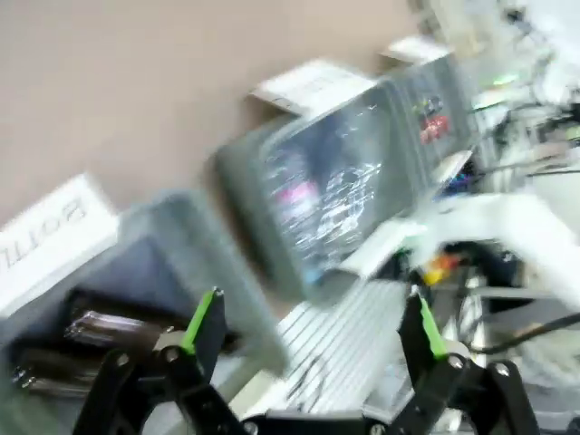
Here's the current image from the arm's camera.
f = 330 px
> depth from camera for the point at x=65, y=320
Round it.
10 inches
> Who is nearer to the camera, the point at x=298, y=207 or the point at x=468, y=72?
the point at x=298, y=207
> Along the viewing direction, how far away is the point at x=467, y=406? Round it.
3 inches
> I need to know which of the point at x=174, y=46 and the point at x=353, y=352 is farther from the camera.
the point at x=353, y=352
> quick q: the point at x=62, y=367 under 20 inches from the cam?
yes
